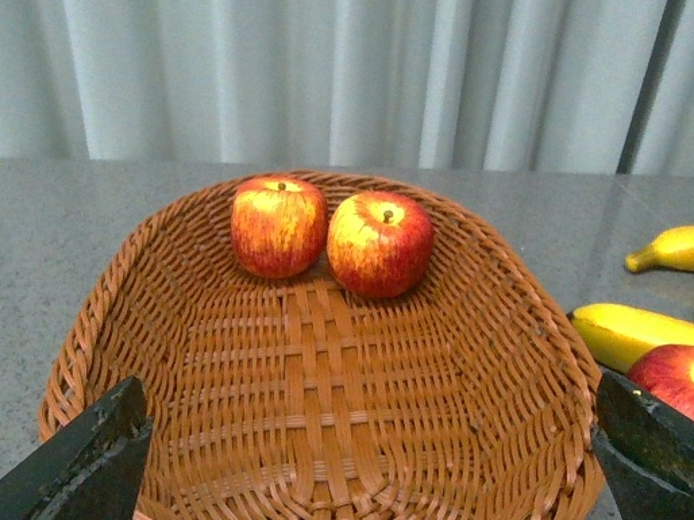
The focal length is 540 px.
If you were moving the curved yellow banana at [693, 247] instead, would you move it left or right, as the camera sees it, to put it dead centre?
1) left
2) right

1

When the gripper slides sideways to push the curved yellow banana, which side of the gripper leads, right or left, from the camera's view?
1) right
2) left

1

